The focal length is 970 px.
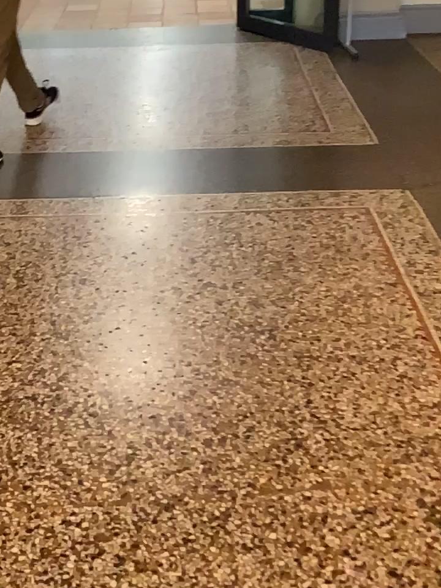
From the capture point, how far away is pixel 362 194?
3854 mm

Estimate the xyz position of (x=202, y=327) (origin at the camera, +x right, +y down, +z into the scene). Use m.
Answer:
(-0.05, 0.10, 2.94)

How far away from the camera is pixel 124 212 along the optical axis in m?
3.70

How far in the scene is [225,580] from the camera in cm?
205

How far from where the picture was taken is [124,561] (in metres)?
2.09

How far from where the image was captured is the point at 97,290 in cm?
315

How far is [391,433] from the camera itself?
2485 mm

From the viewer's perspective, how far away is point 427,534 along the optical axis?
2175mm

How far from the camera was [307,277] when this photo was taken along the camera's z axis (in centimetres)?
323

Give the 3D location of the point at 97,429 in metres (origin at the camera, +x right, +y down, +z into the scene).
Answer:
(-0.31, 0.34, 2.50)

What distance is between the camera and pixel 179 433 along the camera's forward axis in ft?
8.17

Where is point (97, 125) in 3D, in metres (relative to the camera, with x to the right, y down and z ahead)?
(-0.59, -0.80, 4.59)
